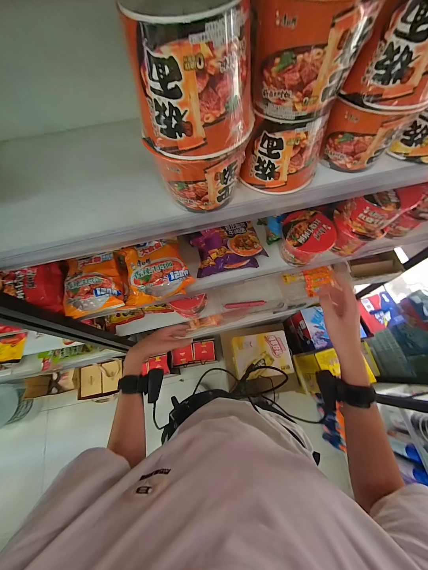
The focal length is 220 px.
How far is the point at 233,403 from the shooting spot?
20.25 inches

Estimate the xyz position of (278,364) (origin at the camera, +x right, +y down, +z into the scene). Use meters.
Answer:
(0.317, 0.391, 1.077)

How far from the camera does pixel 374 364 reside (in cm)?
134.0

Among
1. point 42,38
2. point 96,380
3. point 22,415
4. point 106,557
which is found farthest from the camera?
point 22,415

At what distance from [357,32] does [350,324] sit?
39.4cm

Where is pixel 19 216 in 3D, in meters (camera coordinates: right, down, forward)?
(-0.367, -0.129, 0.415)

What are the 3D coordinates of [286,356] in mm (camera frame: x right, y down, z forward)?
(357, 355, 1086)

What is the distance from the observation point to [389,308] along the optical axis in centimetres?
112.1

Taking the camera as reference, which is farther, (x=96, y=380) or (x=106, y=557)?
(x=96, y=380)

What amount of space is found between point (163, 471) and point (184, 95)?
44.1cm

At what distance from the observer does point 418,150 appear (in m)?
0.379

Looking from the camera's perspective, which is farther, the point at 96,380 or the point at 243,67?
the point at 96,380

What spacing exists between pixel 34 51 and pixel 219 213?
59.6 centimetres

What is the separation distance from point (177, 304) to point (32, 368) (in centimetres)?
108.7

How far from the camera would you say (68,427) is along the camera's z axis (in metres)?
1.753

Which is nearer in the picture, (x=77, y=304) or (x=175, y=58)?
(x=175, y=58)

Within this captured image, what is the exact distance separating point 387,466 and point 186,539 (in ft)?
1.163

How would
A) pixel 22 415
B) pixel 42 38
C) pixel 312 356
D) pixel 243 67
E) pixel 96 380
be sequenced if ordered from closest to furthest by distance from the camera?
pixel 243 67 < pixel 42 38 < pixel 312 356 < pixel 96 380 < pixel 22 415

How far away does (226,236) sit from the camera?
0.613 metres

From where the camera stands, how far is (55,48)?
0.526 metres

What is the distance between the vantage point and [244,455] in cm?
32.6

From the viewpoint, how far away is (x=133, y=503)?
9.52 inches

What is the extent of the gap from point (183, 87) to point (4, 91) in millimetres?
560
